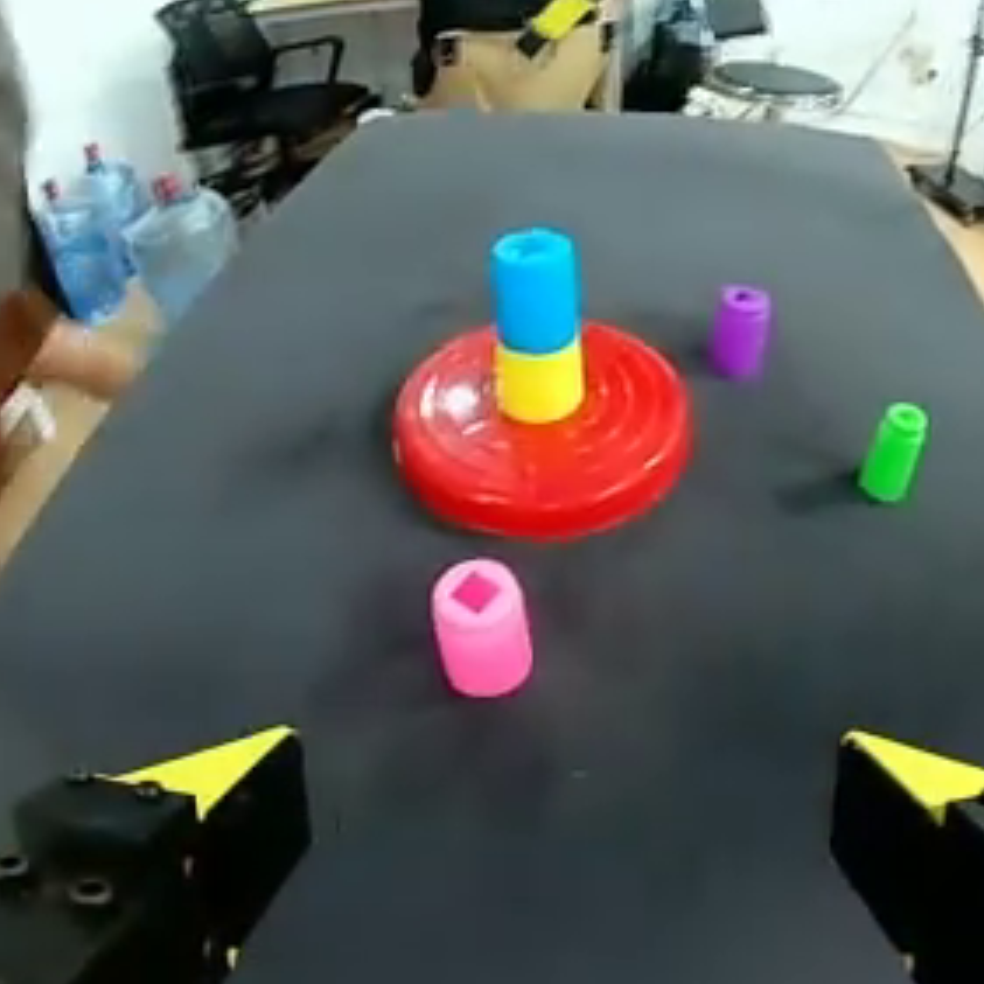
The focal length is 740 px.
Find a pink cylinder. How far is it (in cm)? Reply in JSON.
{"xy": [481, 628], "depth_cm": 28.9}
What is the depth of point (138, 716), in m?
0.301
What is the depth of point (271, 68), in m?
2.216
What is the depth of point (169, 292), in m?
1.648
